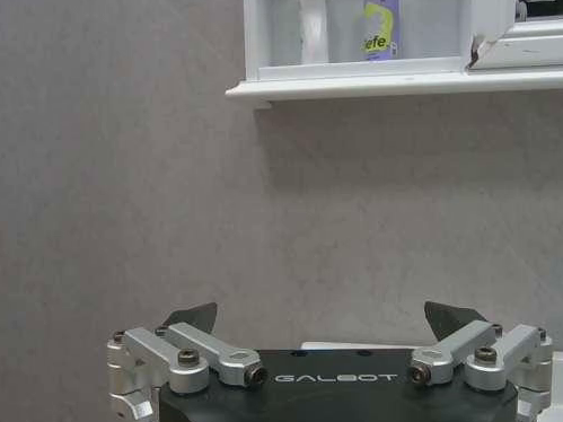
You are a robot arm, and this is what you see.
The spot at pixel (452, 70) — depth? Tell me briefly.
50.1 cm from the camera.
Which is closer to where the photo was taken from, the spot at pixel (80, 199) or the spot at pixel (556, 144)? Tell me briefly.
The spot at pixel (556, 144) is closest.
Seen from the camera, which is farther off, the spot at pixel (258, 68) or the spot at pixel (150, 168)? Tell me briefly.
That would be the spot at pixel (150, 168).
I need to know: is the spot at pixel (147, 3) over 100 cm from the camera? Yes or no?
no
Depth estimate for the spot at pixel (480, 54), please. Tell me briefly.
Close to 47.9 cm.
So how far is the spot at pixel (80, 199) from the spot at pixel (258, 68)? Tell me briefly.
I get 36.2 cm.
